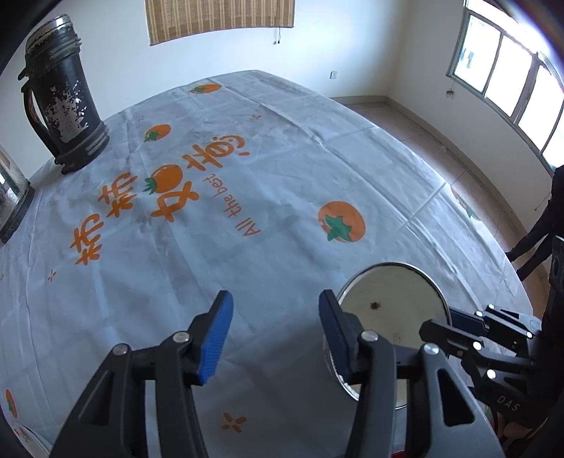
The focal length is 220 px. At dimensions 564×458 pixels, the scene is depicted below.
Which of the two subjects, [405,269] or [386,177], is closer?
[405,269]

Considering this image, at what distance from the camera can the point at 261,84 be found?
440 mm

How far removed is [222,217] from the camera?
215mm

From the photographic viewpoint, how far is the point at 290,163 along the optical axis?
0.867 feet

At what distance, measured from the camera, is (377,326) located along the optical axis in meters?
0.161

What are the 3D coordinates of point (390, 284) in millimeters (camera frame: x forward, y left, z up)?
(150, -90, -34)

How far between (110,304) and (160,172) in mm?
180

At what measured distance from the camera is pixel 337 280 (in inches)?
7.30

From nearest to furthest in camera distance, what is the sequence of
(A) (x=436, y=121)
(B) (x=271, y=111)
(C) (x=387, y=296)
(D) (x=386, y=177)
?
(C) (x=387, y=296) → (D) (x=386, y=177) → (B) (x=271, y=111) → (A) (x=436, y=121)

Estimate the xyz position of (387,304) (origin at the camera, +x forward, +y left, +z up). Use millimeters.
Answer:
(157, -93, -53)

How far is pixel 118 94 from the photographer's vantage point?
3.078ft

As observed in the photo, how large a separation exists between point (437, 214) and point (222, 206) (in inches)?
11.17

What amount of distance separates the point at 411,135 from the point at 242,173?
2.752m

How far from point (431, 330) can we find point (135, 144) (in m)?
0.463

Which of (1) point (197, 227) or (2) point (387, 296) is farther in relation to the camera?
(1) point (197, 227)

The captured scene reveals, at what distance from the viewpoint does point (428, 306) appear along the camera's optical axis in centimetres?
13.6

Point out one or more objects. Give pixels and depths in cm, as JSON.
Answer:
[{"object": "bowl", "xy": [391, 309], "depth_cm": 15.6}]

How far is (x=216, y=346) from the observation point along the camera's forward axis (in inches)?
3.25
